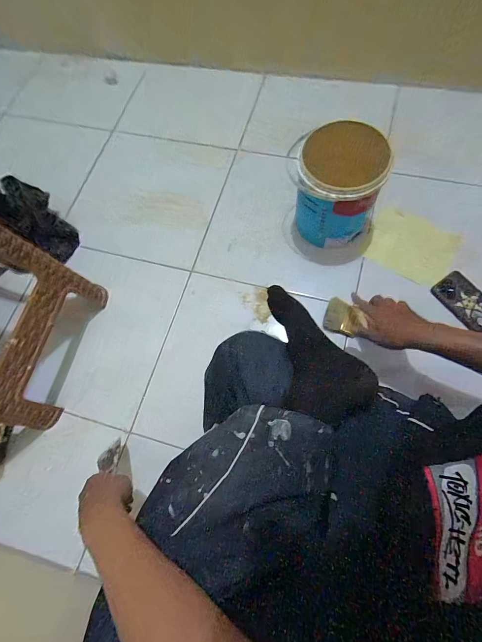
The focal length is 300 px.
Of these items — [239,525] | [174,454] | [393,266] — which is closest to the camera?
[239,525]

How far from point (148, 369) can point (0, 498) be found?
15.15 inches

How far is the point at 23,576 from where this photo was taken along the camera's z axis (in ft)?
1.76

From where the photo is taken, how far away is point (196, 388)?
2.201ft

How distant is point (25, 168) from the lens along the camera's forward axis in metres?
1.22

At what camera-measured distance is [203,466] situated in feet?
1.36

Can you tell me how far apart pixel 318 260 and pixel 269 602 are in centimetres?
66.2

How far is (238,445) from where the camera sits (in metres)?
0.41

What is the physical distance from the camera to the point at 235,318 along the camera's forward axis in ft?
2.30

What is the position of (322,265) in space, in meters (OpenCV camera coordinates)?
(0.206, -0.137, 0.744)

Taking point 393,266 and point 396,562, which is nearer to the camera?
point 396,562

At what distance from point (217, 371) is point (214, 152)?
70.2 centimetres

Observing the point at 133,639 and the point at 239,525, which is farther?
the point at 239,525

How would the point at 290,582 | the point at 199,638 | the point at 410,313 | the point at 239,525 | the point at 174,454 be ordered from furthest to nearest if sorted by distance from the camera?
the point at 174,454 → the point at 410,313 → the point at 239,525 → the point at 290,582 → the point at 199,638

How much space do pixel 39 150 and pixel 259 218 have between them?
949 mm

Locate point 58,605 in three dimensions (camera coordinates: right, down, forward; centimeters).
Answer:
(-32.6, 51.3, 51.2)

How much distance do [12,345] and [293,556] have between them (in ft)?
1.86

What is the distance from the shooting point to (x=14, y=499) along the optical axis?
610 mm

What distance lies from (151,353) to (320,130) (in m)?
0.61

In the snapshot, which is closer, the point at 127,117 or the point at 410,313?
the point at 410,313

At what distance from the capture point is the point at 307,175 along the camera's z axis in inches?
23.33

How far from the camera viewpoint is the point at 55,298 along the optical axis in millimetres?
618

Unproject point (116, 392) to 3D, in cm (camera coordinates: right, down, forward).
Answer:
(-28.3, 16.8, 68.2)
